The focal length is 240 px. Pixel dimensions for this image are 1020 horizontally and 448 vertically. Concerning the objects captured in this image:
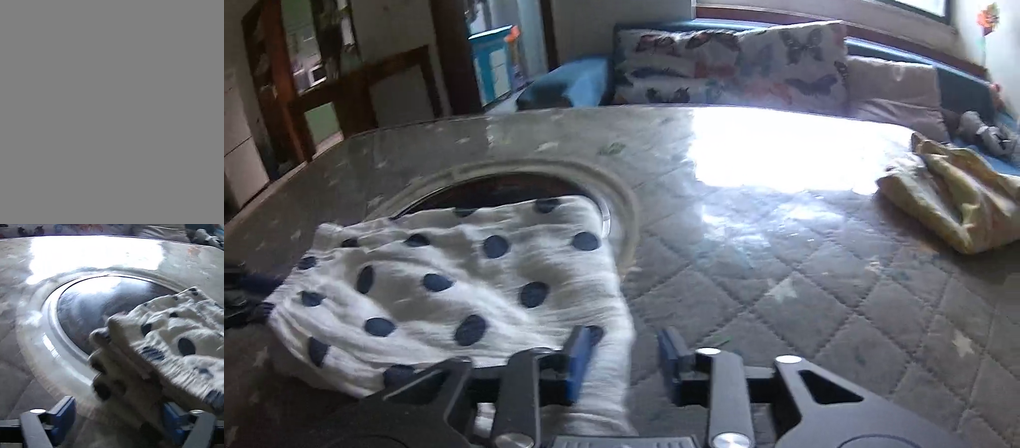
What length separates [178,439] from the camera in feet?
0.334

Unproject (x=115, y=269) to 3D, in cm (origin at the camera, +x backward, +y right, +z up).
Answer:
(-40.6, 0.6, 11.7)

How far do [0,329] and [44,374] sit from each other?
0.079 meters

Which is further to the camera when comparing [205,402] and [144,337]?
[144,337]

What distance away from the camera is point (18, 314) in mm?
254

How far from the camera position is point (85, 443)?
0.512ft

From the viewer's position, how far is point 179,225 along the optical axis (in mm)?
1987

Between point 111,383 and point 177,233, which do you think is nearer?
point 111,383

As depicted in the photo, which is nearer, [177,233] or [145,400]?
[145,400]

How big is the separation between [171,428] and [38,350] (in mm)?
148

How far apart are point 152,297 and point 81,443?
0.253m

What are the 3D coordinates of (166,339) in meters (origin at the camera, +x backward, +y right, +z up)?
(-0.205, 0.049, -0.003)

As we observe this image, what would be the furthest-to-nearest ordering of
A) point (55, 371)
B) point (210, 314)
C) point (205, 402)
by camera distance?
1. point (210, 314)
2. point (55, 371)
3. point (205, 402)

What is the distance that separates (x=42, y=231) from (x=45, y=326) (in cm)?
145.1

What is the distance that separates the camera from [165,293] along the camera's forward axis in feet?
1.214

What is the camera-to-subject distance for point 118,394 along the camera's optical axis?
0.594 feet

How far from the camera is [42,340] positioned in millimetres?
226

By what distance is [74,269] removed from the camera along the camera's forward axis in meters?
0.374

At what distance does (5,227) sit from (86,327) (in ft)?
4.837

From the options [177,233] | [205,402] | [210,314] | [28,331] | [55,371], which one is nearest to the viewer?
[205,402]

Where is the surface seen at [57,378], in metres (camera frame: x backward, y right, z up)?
(-0.195, -0.047, -0.036)

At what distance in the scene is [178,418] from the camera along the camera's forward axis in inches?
4.33

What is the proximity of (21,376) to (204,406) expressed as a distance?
147 millimetres
